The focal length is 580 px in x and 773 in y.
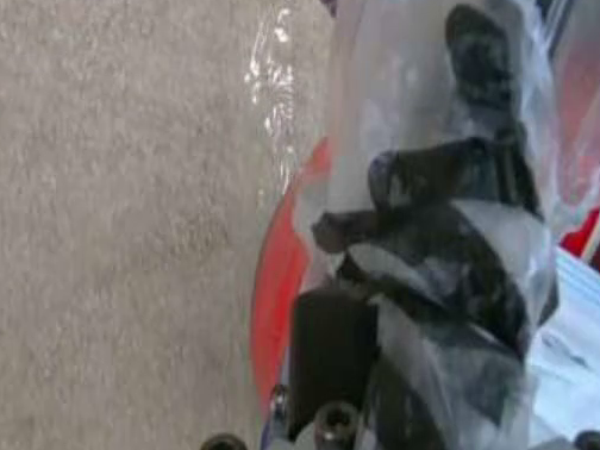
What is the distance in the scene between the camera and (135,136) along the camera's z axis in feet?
1.299

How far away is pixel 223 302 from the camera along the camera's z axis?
398mm

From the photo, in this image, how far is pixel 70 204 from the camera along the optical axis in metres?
0.374

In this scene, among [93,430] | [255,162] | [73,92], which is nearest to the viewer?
[93,430]

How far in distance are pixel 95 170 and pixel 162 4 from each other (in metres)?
0.104

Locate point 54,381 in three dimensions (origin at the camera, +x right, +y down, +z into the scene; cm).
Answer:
(-14.9, 7.1, 35.2)

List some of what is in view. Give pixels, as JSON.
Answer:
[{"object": "bin", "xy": [276, 269]}]

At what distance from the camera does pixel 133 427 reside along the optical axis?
363 mm

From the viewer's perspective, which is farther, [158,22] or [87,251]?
[158,22]

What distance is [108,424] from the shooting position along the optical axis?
1.174ft

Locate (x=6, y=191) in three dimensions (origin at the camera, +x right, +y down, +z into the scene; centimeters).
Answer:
(-18.0, -1.5, 36.2)

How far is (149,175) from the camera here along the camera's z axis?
1.294 ft

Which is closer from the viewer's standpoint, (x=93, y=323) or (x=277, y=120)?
(x=93, y=323)

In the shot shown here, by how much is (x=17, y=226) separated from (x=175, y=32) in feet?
0.479

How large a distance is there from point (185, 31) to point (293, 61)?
0.269ft

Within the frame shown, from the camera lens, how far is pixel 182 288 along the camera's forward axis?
15.29 inches

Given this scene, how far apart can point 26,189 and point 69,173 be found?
26 millimetres

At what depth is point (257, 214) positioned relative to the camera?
1.377ft
